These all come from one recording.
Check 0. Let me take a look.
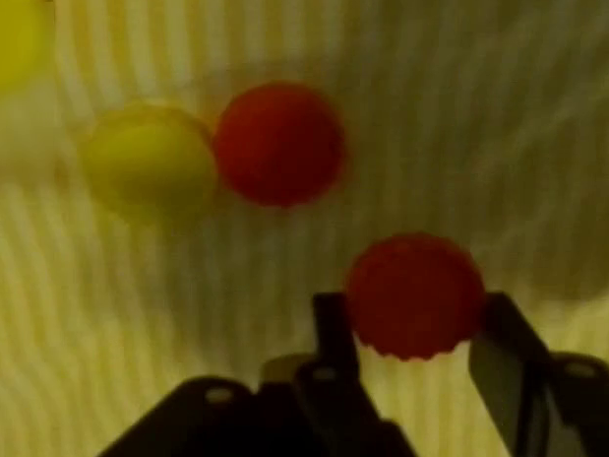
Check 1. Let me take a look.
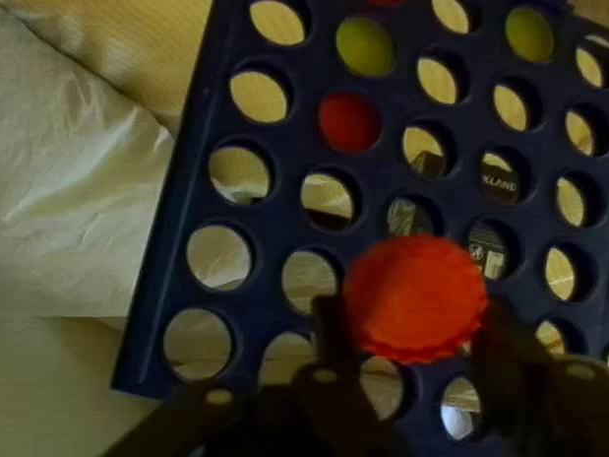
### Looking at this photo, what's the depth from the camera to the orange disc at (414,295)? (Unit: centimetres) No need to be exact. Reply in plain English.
The range from the camera to the orange disc at (414,295) is 16 cm.

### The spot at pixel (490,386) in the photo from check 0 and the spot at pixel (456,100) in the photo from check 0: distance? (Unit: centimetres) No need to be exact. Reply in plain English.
Going straight from the spot at pixel (490,386) in the photo from check 0 to the spot at pixel (456,100) in the photo from check 0 covers 6 cm.

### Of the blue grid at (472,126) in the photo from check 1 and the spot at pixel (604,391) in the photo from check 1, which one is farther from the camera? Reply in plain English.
Given the spot at pixel (604,391) in the photo from check 1 and the blue grid at (472,126) in the photo from check 1, the farther one from the lens is the blue grid at (472,126) in the photo from check 1.

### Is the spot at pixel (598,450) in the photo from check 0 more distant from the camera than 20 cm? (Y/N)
N

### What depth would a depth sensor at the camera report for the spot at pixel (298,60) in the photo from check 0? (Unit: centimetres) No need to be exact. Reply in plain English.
The distance from the camera to the spot at pixel (298,60) in the photo from check 0 comes out to 16 cm.

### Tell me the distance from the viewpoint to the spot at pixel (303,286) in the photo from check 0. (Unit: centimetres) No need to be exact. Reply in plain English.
Looking through the camera, the spot at pixel (303,286) in the photo from check 0 is about 19 cm away.

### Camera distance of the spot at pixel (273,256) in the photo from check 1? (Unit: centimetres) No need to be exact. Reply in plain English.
The picture puts the spot at pixel (273,256) in the photo from check 1 at a depth of 24 cm.

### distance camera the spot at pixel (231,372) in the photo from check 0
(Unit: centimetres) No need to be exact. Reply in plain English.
The spot at pixel (231,372) in the photo from check 0 has a depth from the camera of 21 cm.

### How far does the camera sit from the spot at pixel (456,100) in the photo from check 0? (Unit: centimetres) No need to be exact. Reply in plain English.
The camera sees the spot at pixel (456,100) in the photo from check 0 at a depth of 17 cm.

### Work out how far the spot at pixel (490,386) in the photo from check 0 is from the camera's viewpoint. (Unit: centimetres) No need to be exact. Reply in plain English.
The distance between the lens and the spot at pixel (490,386) in the photo from check 0 is 16 cm.

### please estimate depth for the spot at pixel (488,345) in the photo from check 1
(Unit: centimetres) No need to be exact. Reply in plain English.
From the look of it, the spot at pixel (488,345) in the photo from check 1 is 16 cm from the camera.

